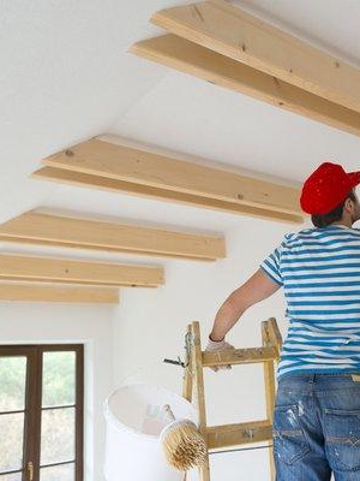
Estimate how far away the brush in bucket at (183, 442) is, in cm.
139.9
